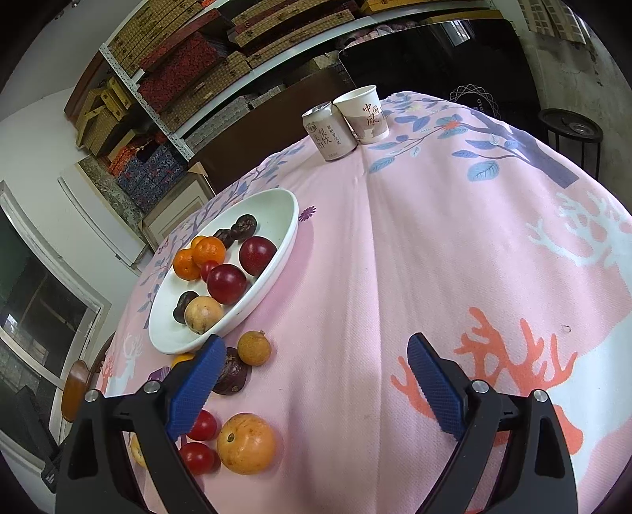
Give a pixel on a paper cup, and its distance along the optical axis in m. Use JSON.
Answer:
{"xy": [365, 114], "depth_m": 0.297}

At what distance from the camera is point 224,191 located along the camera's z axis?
0.598 meters

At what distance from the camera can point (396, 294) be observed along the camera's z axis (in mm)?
156

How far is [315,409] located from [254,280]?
148 mm

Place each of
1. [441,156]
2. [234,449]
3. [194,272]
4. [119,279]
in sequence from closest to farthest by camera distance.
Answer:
[234,449]
[441,156]
[194,272]
[119,279]

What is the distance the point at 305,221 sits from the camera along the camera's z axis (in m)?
0.282

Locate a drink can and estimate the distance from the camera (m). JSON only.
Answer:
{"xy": [330, 133], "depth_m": 0.328}

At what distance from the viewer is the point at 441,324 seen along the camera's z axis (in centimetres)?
12.5

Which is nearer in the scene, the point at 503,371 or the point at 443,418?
the point at 443,418

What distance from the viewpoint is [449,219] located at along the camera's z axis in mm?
162

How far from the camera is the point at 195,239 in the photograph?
34.0cm

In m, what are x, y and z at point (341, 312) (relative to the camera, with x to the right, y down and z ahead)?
(0.017, 0.031, 0.172)

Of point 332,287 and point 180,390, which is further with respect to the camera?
point 332,287

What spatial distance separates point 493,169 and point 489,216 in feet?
0.203

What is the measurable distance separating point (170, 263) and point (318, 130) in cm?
42.7

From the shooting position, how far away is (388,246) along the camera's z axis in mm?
186

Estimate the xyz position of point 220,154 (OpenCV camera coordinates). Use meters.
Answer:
(-0.487, -0.575, 1.054)

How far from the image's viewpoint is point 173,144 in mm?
1014

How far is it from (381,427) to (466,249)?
0.122 meters
